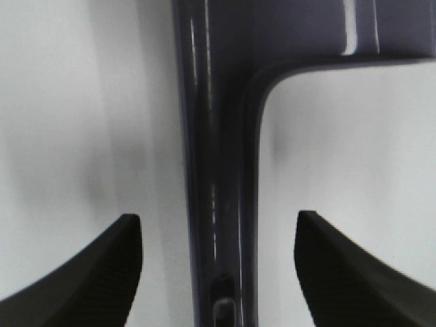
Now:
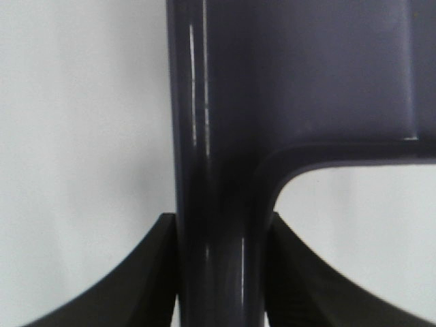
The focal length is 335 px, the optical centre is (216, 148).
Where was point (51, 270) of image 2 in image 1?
[22, 230]
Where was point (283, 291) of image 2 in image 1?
on the gripper
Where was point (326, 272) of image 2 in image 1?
on the gripper
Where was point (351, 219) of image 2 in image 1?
[404, 170]
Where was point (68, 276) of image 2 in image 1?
[45, 237]
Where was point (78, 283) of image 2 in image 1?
[58, 245]
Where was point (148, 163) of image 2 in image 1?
[141, 95]
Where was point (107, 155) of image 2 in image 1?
[85, 82]
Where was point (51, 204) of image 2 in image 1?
[14, 148]
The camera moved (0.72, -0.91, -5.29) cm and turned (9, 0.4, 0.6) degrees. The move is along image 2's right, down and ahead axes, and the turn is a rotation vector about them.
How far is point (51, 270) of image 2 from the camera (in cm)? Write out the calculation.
Match in image 1: (22, 230)
Lens distortion: small
Without the rotation = (22, 230) rotated by (-9, -0.4, -0.6) degrees = (9, 291)
Parallax in x = 9 - 51 = -42 px
Pixels from centre = 9 - 216 = -207 px
Depth = (focal length * move right - pixels from centre * move ahead) / parallax = (335 * 0.72 - (-207) * (-5.29)) / (-42) = (241.2 - 1095.03) / (-42) = -853.83 / (-42) = 20.3 cm
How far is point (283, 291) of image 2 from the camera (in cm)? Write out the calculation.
Match in image 1: it moves with the camera, so can't triangulate
Depth by eye: about 8.8 cm
